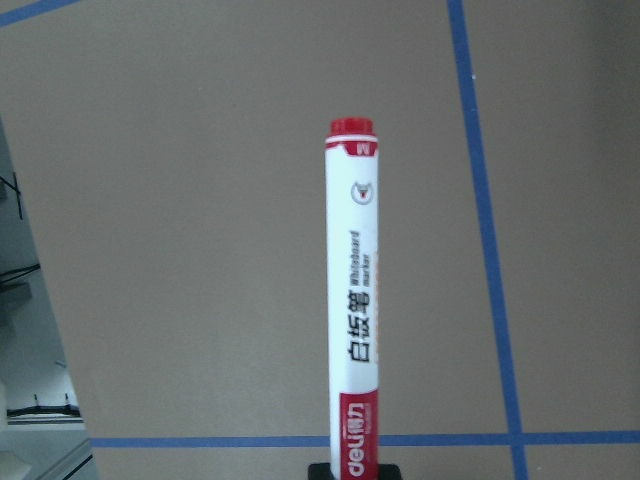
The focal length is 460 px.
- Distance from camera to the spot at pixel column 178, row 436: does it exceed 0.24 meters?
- yep
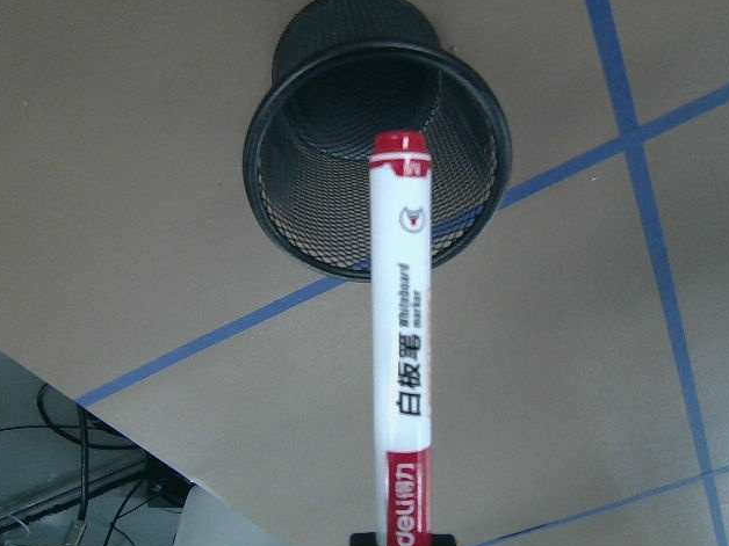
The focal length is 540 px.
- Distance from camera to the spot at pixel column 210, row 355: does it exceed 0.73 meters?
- nope
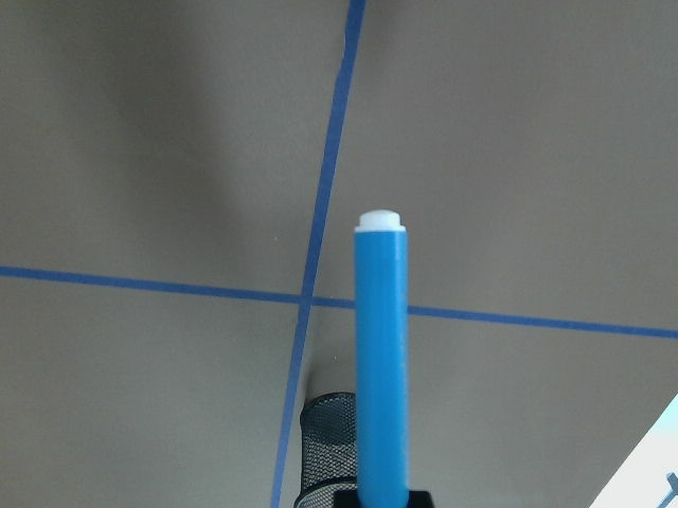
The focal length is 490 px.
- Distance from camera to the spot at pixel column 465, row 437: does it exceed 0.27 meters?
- yep
